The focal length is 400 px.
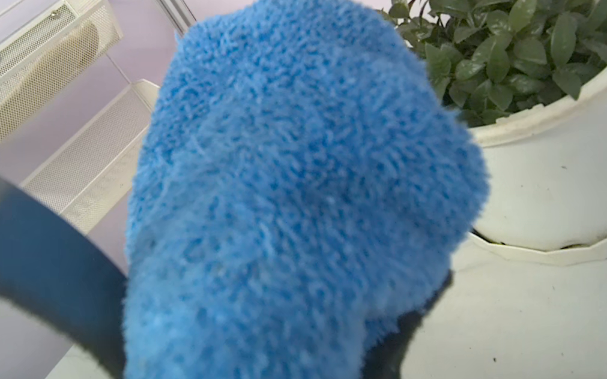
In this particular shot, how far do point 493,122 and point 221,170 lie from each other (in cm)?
27.1

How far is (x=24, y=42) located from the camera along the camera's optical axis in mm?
537

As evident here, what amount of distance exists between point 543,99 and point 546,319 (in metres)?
0.151

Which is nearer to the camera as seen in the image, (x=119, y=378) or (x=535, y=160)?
(x=119, y=378)

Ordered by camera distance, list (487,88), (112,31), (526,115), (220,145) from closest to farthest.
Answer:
1. (220,145)
2. (526,115)
3. (487,88)
4. (112,31)

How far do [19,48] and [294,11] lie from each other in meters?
0.657

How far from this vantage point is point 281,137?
61 mm

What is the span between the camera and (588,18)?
28.0 cm

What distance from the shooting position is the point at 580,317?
0.335 m

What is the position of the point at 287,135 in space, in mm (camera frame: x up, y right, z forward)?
(8, -3, 61)

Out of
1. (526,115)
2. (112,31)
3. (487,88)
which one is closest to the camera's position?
(526,115)

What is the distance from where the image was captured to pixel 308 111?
0.207ft

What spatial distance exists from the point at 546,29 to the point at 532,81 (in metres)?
0.038

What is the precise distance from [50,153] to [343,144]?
687mm

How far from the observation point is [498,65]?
0.281 m

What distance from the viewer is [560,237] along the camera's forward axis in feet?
1.142

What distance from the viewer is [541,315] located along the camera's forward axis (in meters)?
0.347

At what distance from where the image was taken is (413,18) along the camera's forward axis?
1.058 feet

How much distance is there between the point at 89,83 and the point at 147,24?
0.500 ft

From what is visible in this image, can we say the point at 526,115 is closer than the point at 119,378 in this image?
No

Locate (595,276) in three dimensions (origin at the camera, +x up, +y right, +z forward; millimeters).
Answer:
(-54, 204, 348)

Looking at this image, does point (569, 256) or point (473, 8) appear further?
point (569, 256)

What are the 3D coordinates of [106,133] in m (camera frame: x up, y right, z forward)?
(0.087, -0.332, 0.626)
